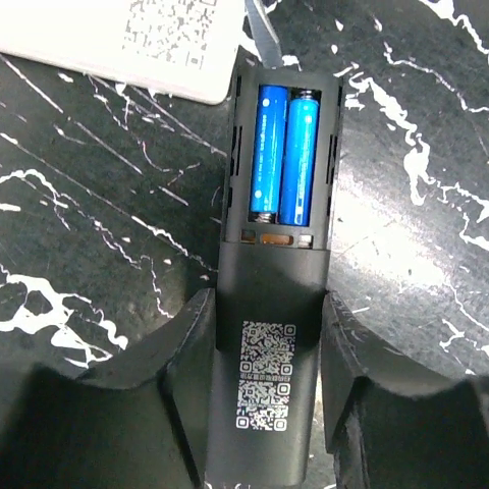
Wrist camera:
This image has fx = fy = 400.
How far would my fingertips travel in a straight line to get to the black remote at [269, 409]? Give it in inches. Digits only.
1.5
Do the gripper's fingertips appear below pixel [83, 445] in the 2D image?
no
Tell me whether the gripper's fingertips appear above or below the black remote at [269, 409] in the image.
above
